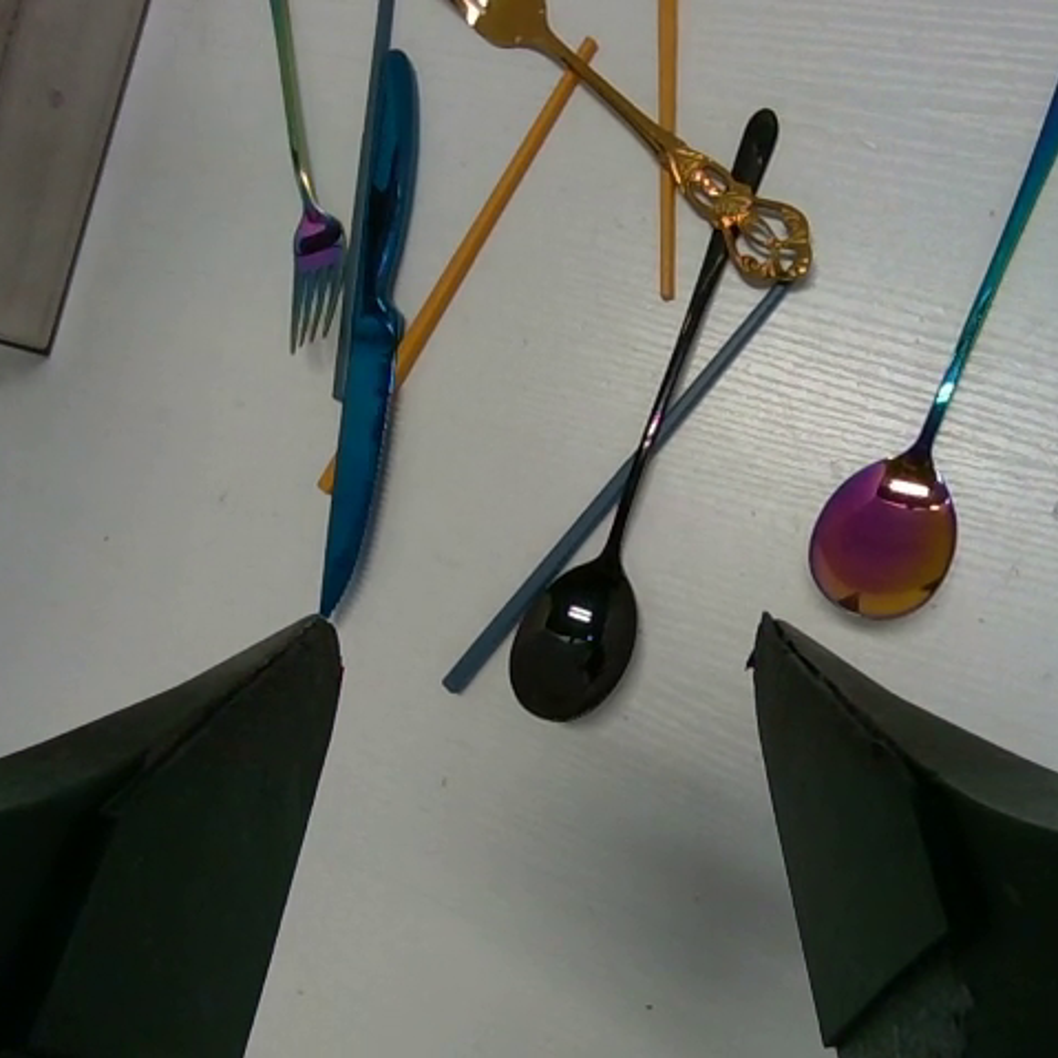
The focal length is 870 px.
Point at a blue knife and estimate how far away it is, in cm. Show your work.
Position in the image: (376, 325)
Edges: (348, 588), (399, 52)
Size in the image = √((399 − 348)² + (588 − 52)²) = 538 px
Physical size ≈ 20.4 cm
Distance from the camera = focal length × physical size / size in the image = 870 × 20.4 / 538 = 33.0 cm
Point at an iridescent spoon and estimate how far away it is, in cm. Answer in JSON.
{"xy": [886, 529], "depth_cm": 24.7}
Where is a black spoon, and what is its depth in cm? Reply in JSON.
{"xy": [573, 646], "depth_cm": 27.3}
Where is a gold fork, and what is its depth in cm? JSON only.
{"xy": [765, 233], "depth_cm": 27.8}
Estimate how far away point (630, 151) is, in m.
0.30
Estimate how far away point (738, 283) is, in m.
0.28
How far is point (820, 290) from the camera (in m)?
0.28
